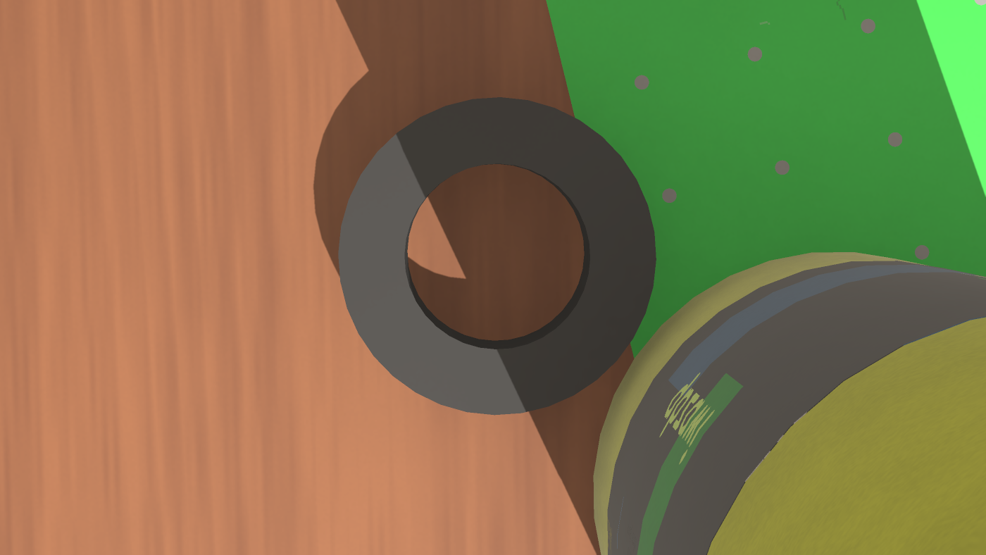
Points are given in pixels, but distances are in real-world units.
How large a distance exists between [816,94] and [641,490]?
0.110m

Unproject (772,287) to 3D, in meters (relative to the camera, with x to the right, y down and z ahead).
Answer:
(0.045, 0.002, 0.342)

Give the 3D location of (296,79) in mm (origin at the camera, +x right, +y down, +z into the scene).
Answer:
(-35, -36, 387)

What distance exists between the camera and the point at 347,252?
0.369m

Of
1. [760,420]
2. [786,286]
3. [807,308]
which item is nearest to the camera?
[760,420]

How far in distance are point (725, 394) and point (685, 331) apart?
0.251ft

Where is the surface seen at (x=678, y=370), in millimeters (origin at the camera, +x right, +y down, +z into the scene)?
(29, 14, 333)

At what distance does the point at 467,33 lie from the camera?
38.7cm

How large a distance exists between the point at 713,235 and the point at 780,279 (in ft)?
0.138

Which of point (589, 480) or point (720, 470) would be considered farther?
point (589, 480)

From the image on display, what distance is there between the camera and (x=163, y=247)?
388mm

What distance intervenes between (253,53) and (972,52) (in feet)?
0.425

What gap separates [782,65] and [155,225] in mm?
117

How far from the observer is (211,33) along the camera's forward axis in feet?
1.268

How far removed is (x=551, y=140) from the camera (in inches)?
14.52

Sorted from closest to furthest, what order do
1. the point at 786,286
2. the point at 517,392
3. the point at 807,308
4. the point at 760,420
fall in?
the point at 760,420 → the point at 807,308 → the point at 786,286 → the point at 517,392

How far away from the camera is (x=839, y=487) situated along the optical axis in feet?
0.652

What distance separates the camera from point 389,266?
1.212 ft

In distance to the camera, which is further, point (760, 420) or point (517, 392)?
point (517, 392)

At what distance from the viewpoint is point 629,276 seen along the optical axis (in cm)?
37.0

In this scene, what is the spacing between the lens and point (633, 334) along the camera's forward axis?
371mm

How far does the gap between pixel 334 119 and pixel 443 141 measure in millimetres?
28

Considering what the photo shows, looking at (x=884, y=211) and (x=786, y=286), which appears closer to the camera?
(x=786, y=286)
